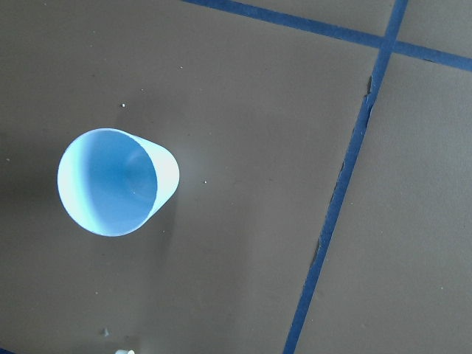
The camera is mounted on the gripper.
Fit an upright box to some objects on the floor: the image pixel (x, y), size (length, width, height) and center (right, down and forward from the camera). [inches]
1. light blue plastic cup: [110, 181]; [2.9, 2.8, 3.1]; [-3.4, 0.1, 11.0] in

